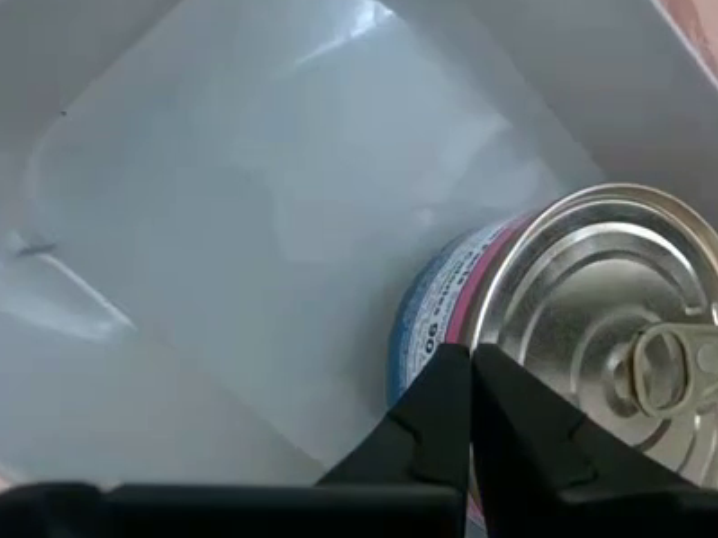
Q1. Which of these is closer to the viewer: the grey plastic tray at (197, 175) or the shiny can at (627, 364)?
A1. I'd say the shiny can.

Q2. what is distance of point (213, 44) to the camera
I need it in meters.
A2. Close to 0.154 m.

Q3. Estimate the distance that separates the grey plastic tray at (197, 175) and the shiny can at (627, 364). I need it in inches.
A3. Somewhere around 4.5 in.

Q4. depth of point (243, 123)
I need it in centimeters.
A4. 15.8 cm or so.

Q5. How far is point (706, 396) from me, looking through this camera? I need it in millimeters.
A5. Maybe 121 mm.

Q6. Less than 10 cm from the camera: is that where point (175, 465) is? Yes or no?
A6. no

